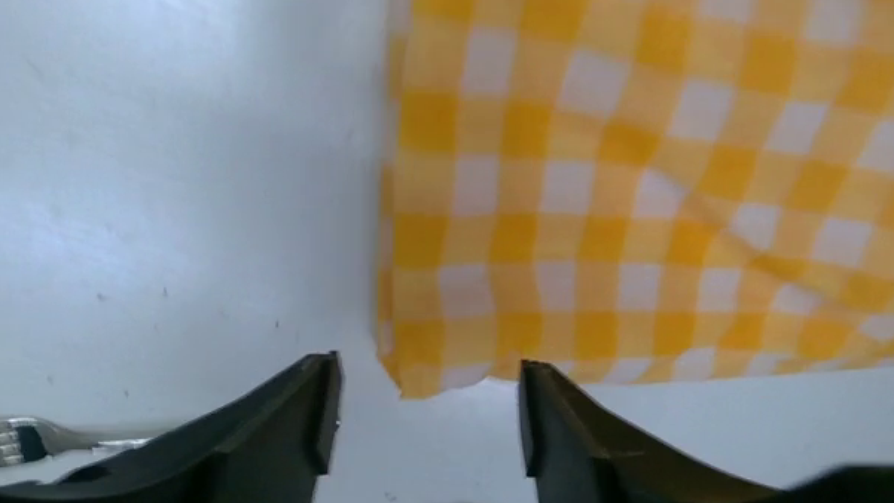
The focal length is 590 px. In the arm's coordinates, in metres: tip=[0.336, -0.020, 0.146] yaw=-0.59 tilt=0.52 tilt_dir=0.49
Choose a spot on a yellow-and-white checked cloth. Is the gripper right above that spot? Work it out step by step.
Yellow-and-white checked cloth: pixel (655, 170)
Going straight down, the gripper lands at: (361, 226)
Gap right in the picture ~ 0.143 m
Gap up in the picture ~ 0.020 m
Picture right, in the arm's axes = (cos(yaw), sin(yaw)) = (cos(-0.59), sin(-0.59)) = (0.831, -0.556)
Picture up, in the arm's axes = (-sin(yaw), cos(yaw)) = (0.556, 0.831)
Move = gap right * picture right + gap up * picture up = 0.143 * (0.831, -0.556) + 0.020 * (0.556, 0.831) = (0.130, -0.063) m
Target = tip + move = (0.336, -0.020) + (0.130, -0.063) = (0.466, -0.083) m
Length of the move = sqrt(0.130**2 + (-0.063)**2) = 0.144 m
Lined up (within 0.02 m)? 0.144 >= 0.02, so no
